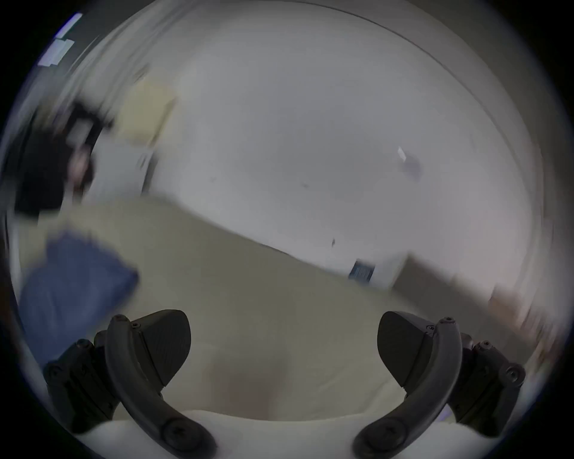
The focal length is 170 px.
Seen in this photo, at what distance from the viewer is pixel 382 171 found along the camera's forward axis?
104.3 cm

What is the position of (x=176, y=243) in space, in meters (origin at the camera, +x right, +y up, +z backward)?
(-0.525, -0.064, -0.699)

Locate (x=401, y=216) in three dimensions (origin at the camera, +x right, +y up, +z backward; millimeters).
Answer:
(851, 100, -1079)

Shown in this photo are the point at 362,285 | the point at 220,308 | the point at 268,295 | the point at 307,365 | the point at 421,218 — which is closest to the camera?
the point at 307,365

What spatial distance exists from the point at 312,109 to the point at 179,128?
1.084m

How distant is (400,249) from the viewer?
1.114m

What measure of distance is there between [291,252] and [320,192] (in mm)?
448

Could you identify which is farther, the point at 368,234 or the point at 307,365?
the point at 368,234

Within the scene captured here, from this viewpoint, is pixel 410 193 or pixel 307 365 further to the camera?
pixel 410 193

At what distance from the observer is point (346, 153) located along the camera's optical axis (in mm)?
1043

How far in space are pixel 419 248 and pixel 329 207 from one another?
838mm

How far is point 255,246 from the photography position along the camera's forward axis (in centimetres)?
106.7

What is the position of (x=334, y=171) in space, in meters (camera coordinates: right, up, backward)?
(0.321, 0.391, -1.070)

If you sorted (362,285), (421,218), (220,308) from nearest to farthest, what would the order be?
(220,308), (362,285), (421,218)

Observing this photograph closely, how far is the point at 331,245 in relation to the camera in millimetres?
1145

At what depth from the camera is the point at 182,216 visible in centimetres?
108.7

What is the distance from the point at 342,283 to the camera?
0.918m

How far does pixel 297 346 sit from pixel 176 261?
534 mm

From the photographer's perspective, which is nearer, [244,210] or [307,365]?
[307,365]

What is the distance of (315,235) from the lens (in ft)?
3.745

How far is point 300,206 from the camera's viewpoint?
1.119 m

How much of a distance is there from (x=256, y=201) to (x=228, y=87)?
0.999 metres

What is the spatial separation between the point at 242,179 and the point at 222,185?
15.7 cm
